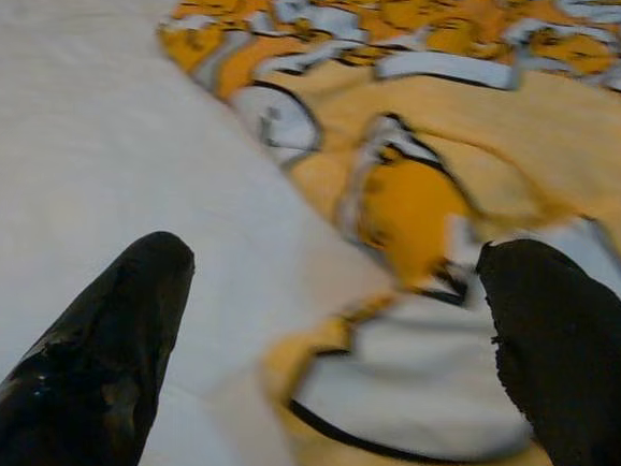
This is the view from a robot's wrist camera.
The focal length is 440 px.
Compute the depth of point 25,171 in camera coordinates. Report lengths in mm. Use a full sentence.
The range from the camera to point 25,171 is 367 mm.
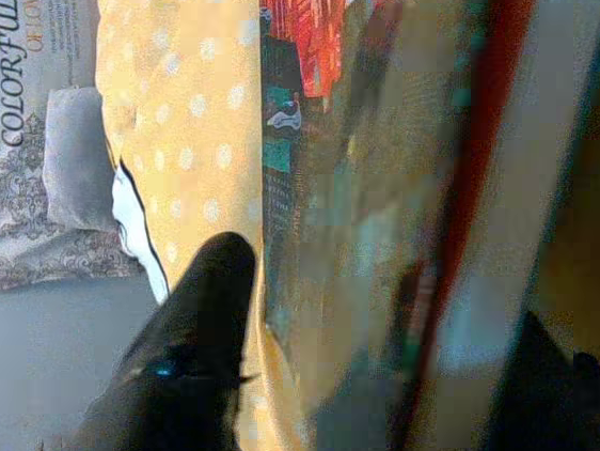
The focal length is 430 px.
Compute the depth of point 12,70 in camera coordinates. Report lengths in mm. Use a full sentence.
The range from the camera to point 12,70 is 804 mm.
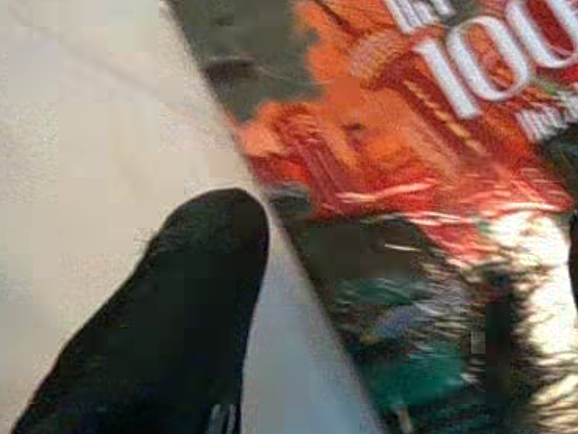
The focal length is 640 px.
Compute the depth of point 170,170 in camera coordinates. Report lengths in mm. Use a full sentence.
The range from the camera to point 170,170 is 170 mm.
